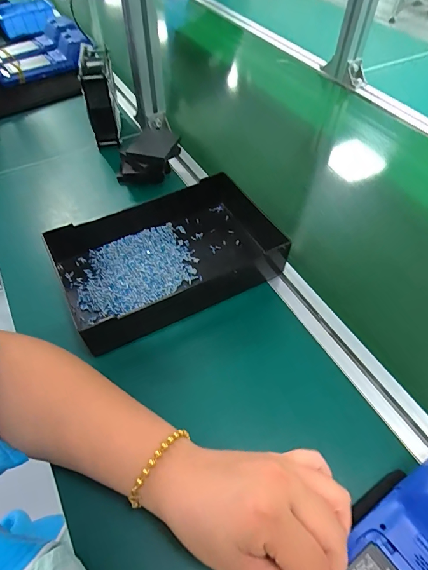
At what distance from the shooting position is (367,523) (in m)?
0.277

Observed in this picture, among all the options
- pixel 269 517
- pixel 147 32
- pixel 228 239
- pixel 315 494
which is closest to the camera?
pixel 269 517

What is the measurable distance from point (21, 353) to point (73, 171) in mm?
421

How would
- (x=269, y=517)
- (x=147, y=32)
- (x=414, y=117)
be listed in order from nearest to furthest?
(x=269, y=517) < (x=147, y=32) < (x=414, y=117)

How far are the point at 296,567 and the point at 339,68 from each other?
90.8cm

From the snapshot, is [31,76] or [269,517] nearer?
[269,517]

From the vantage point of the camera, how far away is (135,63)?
626 mm

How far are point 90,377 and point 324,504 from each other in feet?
0.670

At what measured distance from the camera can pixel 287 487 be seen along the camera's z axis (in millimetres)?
224

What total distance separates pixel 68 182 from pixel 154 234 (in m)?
0.257

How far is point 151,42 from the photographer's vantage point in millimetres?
596

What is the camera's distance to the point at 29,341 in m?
0.330

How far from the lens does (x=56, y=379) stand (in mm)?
301

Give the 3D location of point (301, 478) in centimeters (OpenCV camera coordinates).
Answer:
(5.6, 12.6, 23.3)

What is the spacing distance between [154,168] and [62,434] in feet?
1.353

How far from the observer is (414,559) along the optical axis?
0.849ft

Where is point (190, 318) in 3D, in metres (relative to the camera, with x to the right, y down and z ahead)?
(-0.028, 0.040, 0.429)

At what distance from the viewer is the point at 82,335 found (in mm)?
359

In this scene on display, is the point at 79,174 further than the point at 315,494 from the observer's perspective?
Yes

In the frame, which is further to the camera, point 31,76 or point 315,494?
point 31,76

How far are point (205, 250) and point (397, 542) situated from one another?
1.165 feet

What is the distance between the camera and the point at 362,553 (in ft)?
0.854

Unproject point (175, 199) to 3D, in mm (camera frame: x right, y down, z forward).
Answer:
(-53, -114, 498)
